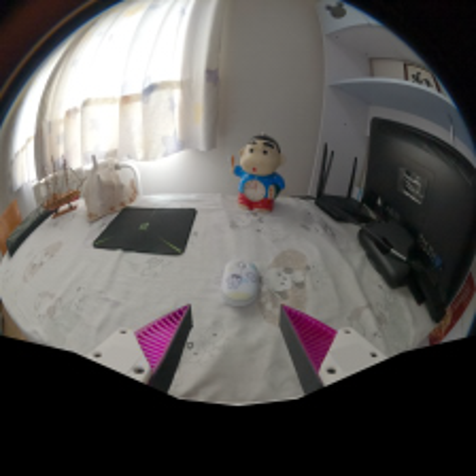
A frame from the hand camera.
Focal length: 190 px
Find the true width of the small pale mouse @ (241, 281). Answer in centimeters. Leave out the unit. 5.9
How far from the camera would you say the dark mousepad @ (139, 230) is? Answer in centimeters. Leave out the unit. 42.6
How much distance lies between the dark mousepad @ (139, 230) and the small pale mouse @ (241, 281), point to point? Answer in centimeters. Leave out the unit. 30.1
